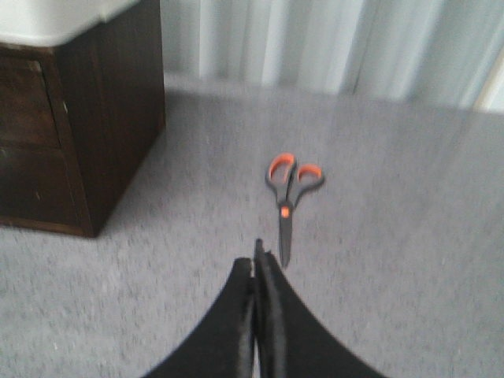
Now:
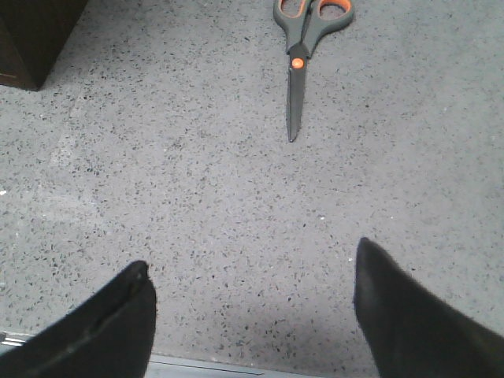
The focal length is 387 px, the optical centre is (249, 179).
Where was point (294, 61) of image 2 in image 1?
[282, 211]
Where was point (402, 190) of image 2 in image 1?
[375, 303]
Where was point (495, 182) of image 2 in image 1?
[450, 295]
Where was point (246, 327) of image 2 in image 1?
out of view
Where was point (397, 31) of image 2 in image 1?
[358, 188]
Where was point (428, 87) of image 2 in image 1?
[386, 226]
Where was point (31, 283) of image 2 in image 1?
out of view
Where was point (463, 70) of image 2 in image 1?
[412, 213]
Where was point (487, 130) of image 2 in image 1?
[437, 256]
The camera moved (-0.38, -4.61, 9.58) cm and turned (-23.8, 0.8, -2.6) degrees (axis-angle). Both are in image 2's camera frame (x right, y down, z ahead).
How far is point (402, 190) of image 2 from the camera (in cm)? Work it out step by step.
Match in image 1: (375, 303)
Lens distortion: small
With the camera's turn undone = (375, 303) rotated by (23.8, -0.8, 2.6) degrees = (362, 143)
Shift in y = 143 − 190 = -47 px
Pixels from centre = 143 − 179 = -36 px
Depth = (focal length × move down − pixels from centre × move ahead) / shift = (387 × (-4.61) − (-36) × 9.58) / (-47) = (-1784.07 − (-344.88)) / (-47) = -1439.19 / (-47) = 30.6 cm
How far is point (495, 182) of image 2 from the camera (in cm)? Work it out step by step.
Match in image 1: (450, 295)
Lens distortion: small
With the camera's turn undone = (450, 295) rotated by (23.8, -0.8, 2.6) degrees = (434, 139)
Shift in x = 434 − 495 = -61 px
Pixels from centre = 434 − 249 = 185 px
Depth = (focal length × move right − pixels from centre × move ahead) / shift = (387 × (-0.38) − 185 × 9.58) / (-61) = (-147.06 − 1772.3) / (-61) = -1919.36 / (-61) = 31.5 cm
